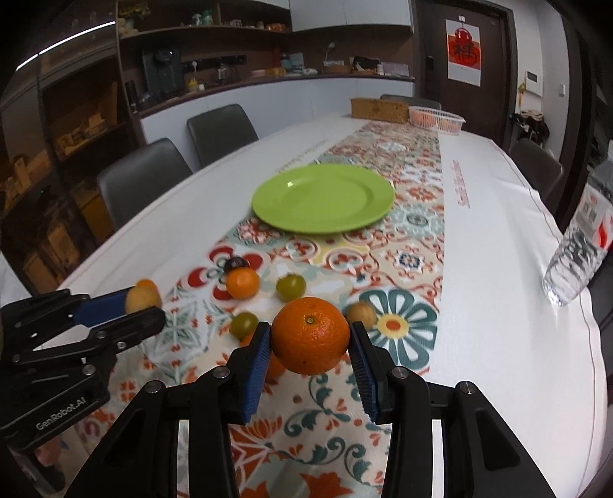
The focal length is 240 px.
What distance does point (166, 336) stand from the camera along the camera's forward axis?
0.682ft

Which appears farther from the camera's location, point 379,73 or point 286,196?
point 379,73

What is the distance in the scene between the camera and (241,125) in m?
1.067

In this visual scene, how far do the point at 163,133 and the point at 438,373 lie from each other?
119.9cm

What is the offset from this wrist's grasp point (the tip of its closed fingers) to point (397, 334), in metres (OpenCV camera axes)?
(0.076, 0.026, 0.063)

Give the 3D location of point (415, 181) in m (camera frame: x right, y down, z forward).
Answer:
(0.203, -0.158, 0.403)

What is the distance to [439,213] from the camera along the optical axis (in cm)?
32.2

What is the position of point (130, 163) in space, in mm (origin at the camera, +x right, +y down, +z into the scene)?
(-683, -379, 641)

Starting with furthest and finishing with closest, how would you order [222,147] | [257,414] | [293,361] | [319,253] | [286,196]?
1. [222,147]
2. [286,196]
3. [319,253]
4. [257,414]
5. [293,361]

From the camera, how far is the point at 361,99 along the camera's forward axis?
885mm

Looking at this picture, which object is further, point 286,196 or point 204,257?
point 286,196

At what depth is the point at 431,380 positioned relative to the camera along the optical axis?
0.158 metres

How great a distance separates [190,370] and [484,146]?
1.085 meters

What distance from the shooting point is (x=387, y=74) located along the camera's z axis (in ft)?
4.835

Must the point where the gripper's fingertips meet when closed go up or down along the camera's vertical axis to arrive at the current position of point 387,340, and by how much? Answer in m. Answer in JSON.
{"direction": "down", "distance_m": 0.030}

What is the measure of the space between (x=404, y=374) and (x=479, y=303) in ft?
0.645

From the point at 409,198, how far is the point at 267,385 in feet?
1.125

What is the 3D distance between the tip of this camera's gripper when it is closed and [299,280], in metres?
0.094

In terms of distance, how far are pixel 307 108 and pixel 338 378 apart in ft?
6.886

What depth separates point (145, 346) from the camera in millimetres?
198

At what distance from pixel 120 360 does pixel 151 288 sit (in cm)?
15.4

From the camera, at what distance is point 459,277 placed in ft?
0.759

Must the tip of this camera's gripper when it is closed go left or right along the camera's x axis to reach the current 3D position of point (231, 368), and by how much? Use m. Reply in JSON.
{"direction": "left", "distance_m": 0.030}

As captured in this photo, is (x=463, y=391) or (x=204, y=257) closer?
(x=463, y=391)

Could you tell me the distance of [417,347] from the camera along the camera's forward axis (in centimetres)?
18.1

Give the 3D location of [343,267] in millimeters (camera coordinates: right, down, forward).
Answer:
(36, 5, 257)

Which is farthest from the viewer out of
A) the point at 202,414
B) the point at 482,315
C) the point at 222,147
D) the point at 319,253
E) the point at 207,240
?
the point at 222,147
